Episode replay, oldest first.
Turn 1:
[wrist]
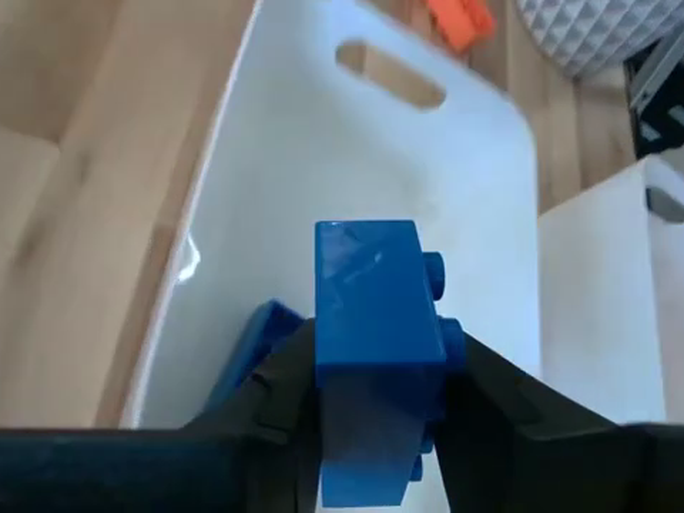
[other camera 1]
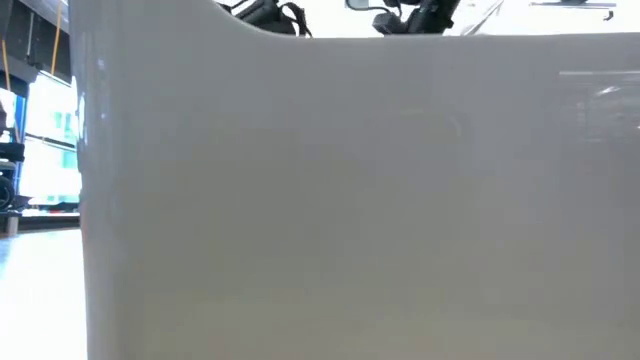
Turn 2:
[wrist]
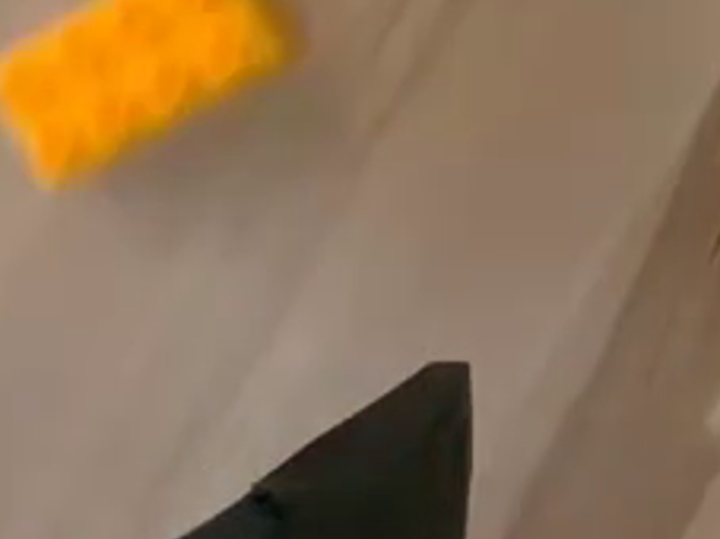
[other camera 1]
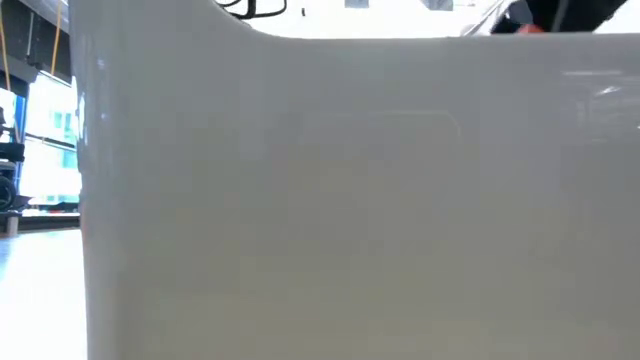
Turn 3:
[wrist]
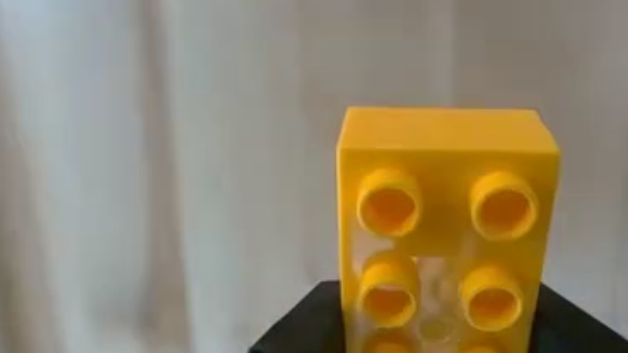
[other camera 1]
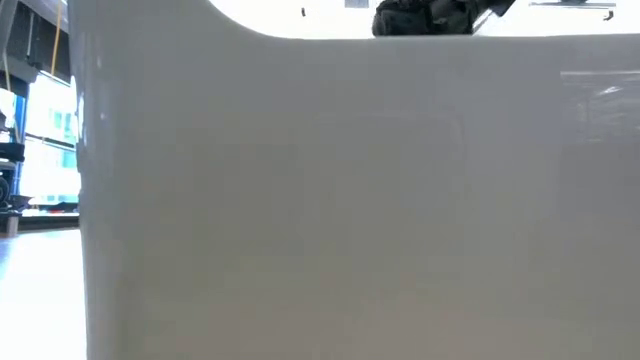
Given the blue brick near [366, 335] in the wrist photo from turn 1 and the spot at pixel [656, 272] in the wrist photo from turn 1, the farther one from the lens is the spot at pixel [656, 272] in the wrist photo from turn 1.
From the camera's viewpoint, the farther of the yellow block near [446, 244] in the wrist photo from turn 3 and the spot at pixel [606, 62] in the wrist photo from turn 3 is the spot at pixel [606, 62] in the wrist photo from turn 3.
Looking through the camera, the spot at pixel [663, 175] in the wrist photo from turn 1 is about 0.29 m away.
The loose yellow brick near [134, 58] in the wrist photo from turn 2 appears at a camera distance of 0.26 m.
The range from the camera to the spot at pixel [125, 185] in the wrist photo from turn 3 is 0.19 m.
